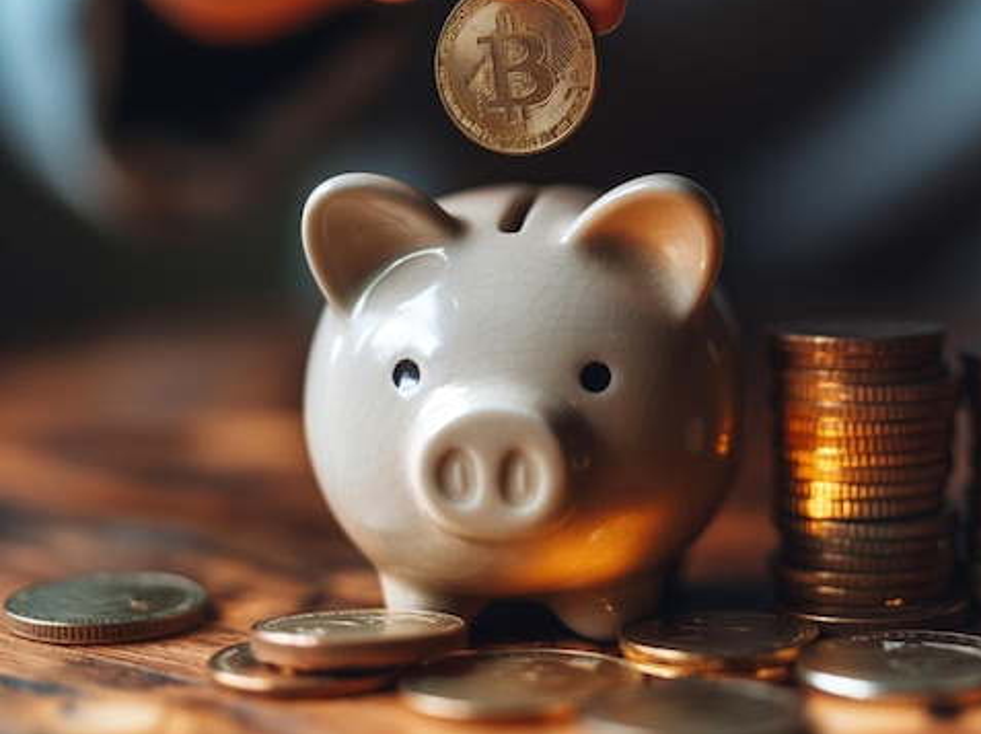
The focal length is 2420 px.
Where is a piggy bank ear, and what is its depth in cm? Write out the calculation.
Location: (659, 235)
Opposite edges: (593, 202), (718, 268)
Span in the image = sqrt((718 - 593)^2 + (268 - 202)^2) = 141 px
Actual span: about 2.0 cm
Distance = focal length * actual span / span in the image = 2420 * 2.0 / 141 = 34.3 cm
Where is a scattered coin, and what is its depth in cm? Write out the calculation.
Location: (513, 683)
Opposite edges: (400, 691), (640, 673)
Span in the image = sqrt((640 - 400)^2 + (691 - 673)^2) = 241 px
Actual span: about 3.2 cm
Distance = focal length * actual span / span in the image = 2420 * 3.2 / 241 = 32.1 cm
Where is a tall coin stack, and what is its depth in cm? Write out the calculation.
Location: (864, 473)
Opposite edges: (856, 321), (873, 626)
Span in the image = sqrt((873 - 856)^2 + (626 - 321)^2) = 305 px
Actual span: about 4.5 cm
Distance = focal length * actual span / span in the image = 2420 * 4.5 / 305 = 35.7 cm
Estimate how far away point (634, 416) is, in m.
0.334
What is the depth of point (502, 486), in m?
0.328
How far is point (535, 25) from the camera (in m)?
0.350
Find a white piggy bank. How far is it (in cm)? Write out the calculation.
Location: (521, 389)
Opposite edges: (389, 179), (648, 611)
Span in the image = sqrt((648 - 389)^2 + (611 - 179)^2) = 504 px
Actual span: about 7.1 cm
Distance = focal length * actual span / span in the image = 2420 * 7.1 / 504 = 34.1 cm
